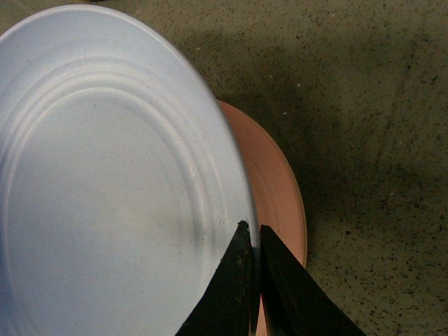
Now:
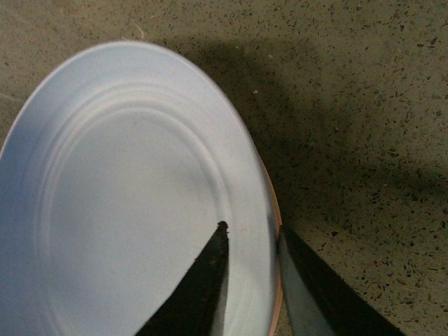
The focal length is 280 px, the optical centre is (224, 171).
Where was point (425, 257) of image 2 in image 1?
[424, 254]
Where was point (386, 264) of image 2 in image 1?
[391, 259]
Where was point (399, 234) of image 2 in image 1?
[403, 235]
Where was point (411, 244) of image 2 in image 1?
[413, 244]
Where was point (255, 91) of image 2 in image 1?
[285, 113]
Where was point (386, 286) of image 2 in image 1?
[391, 278]
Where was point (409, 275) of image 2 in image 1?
[410, 269]
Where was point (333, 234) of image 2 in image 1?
[347, 233]
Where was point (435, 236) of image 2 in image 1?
[433, 238]
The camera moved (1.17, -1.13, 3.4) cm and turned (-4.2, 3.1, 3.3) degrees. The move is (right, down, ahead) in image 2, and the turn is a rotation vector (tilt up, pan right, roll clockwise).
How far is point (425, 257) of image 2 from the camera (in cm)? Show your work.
In image 1: (424, 254)
Lens distortion: small
Corrected for the turn = (424, 254) rotated by (4.2, -3.1, -3.3) degrees = (402, 219)
Disparity in y = 219 - 257 = -38 px
Pixels from centre = 219 - 171 = 48 px
Depth = (focal length × move down - pixels from centre × move ahead) / disparity = (280 × (-1.13) - 48 × 3.4) / (-38) = (-316.4 - 163.2) / (-38) = -479.6 / (-38) = 12.6 cm
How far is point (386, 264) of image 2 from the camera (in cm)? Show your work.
In image 1: (391, 259)
Lens distortion: small
Corrected for the turn = (391, 259) rotated by (4.2, -3.1, -3.3) degrees = (372, 226)
Disparity in y = 226 - 264 = -38 px
Pixels from centre = 226 - 171 = 55 px
Depth = (focal length × move down - pixels from centre × move ahead) / disparity = (280 × (-1.13) - 55 × 3.4) / (-38) = (-316.4 - 187) / (-38) = -503.4 / (-38) = 13.2 cm
